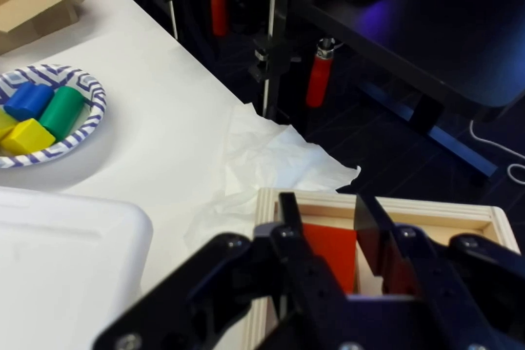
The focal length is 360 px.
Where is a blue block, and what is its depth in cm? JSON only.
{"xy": [26, 105], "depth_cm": 37.7}
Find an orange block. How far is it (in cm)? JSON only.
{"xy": [332, 240], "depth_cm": 16.0}
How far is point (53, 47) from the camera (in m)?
0.500
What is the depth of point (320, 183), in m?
0.368
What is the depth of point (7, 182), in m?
0.364
